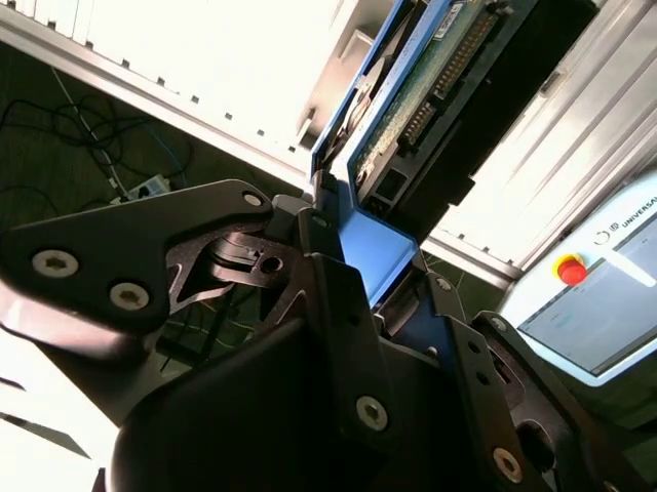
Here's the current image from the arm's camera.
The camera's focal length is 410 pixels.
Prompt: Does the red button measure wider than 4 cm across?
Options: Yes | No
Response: No

